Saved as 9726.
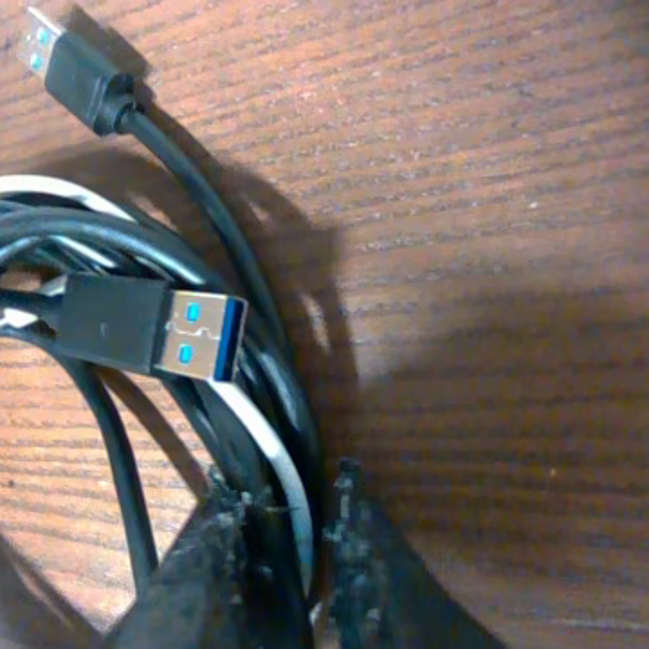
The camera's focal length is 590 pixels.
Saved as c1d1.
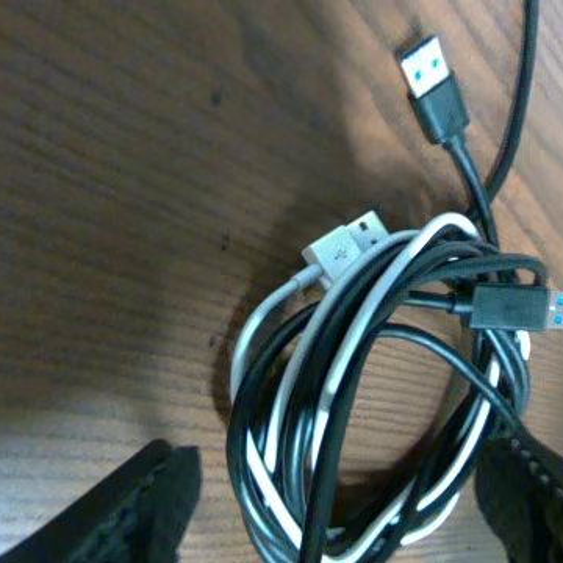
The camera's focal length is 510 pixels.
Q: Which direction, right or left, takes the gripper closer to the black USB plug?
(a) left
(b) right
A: b
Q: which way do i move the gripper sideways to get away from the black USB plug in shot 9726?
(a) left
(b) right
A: b
